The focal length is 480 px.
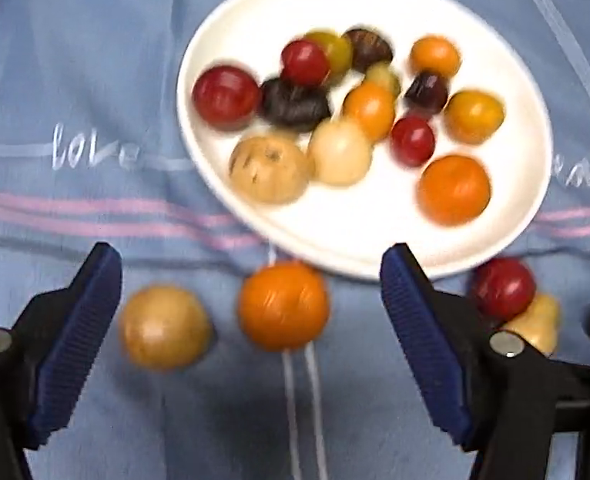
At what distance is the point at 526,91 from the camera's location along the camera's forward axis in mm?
312

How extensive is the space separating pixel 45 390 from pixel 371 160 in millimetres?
232

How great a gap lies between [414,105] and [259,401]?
20.9 centimetres

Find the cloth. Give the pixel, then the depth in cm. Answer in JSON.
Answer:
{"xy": [94, 68], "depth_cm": 30.1}

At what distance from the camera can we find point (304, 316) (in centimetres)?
22.9

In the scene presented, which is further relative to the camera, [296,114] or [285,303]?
[296,114]

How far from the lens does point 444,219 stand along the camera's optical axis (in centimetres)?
26.9

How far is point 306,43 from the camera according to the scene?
266 mm

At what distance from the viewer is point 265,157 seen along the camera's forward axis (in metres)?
0.25

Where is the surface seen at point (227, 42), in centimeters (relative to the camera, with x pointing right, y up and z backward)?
(-4.6, 13.6, -30.5)

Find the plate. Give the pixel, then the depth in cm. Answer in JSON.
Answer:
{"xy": [467, 22], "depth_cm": 33.3}

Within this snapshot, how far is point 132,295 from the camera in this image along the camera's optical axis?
229mm

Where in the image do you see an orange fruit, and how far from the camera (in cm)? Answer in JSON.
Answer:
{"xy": [284, 303], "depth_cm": 22.7}

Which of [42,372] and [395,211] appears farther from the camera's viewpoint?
[395,211]

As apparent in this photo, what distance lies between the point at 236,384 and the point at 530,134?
25.1cm

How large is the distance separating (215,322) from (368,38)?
0.22 meters

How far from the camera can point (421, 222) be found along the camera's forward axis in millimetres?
284

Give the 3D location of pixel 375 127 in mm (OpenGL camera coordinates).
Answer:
(50, 68, -283)

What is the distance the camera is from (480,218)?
0.28 m

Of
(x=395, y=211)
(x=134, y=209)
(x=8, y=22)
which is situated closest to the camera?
(x=134, y=209)
